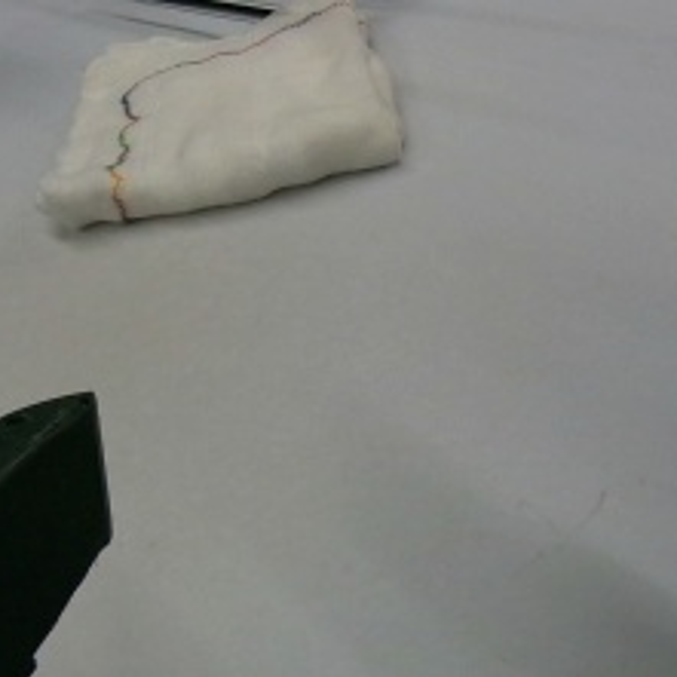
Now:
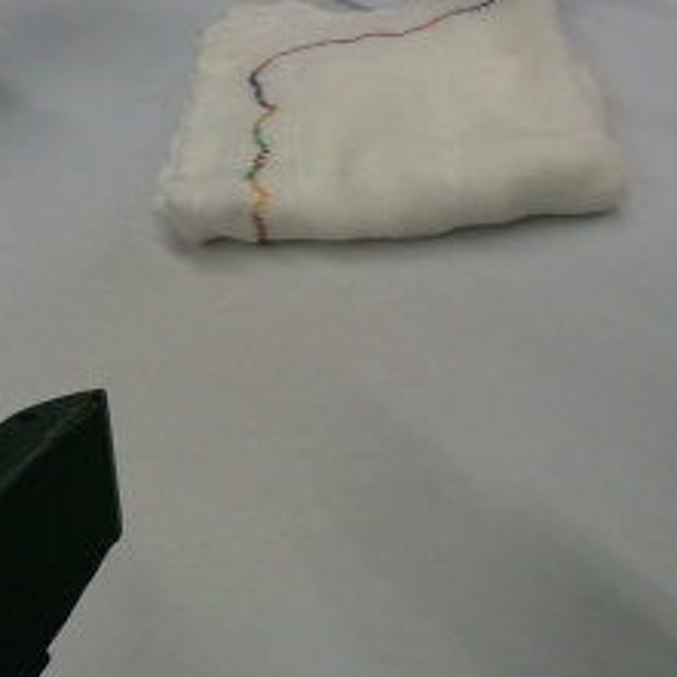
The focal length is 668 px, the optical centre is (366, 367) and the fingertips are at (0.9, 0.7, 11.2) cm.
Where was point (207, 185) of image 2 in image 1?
[76, 178]
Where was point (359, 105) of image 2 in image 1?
[201, 107]
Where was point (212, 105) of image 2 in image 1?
[90, 122]
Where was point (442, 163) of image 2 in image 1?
[255, 139]
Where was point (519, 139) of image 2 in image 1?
[314, 114]
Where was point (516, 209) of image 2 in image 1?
[315, 168]
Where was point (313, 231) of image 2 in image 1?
[162, 205]
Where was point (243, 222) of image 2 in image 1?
[106, 204]
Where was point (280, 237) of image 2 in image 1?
[140, 215]
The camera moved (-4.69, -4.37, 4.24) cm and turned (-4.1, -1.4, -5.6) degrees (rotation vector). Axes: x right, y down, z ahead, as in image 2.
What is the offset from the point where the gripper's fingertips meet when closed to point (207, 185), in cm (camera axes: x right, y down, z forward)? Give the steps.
In image 1: (76, 178)
Lens distortion: small
With the camera's turn undone = (76, 178) rotated by (4.1, 1.4, 5.6) degrees = (111, 100)
Disparity in x = 111 - 207 = -96 px
Pixels from centre = 111 - 366 = -255 px
Depth = (focal length · move right - pixels from centre · move ahead) / disparity = (668 · (-4.69) - (-255) · 4.24) / (-96) = (-3132.92 - (-1081.2)) / (-96) = -2051.72 / (-96) = 21.4 cm
Right of the camera = (x - centre x) · depth / focal length = (207 - 366) · 21.4 / 668 = -5.1 cm
Down from the camera = (y - centre y) · depth / focal length = (185 - 367) · 21.4 / 668 = -5.8 cm
Offset = (right, down, depth) - fingertips = (-5.1, -5.8, 21.4) - (0.9, 0.7, 11.2) = (-6.0, -6.5, 10.2) cm
Would the fingertips close on that exact spot? no
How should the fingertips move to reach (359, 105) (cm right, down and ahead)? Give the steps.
In image 1: (201, 107)
Lens distortion: small
With the camera's turn undone = (201, 107) rotated by (4.1, 1.4, 5.6) degrees = (242, 37)
Disparity in x = 242 - 359 = -117 px
Pixels from centre = 242 - 366 = -124 px
Depth = (focal length · move right - pixels from centre · move ahead) / disparity = (668 · (-4.69) - (-124) · 4.24) / (-117) = (-3132.92 - (-525.76)) / (-117) = -2607.16 / (-117) = 22.3 cm
Right of the camera = (x - centre x) · depth / focal length = (359 - 366) · 22.3 / 668 = -0.2 cm
Down from the camera = (y - centre y) · depth / focal length = (105 - 367) · 22.3 / 668 = -8.7 cm
Offset = (right, down, depth) - fingertips = (-0.2, -8.7, 22.3) - (0.9, 0.7, 11.2) = (-1.1, -9.4, 11.1) cm
Would the fingertips close on that exact spot? no
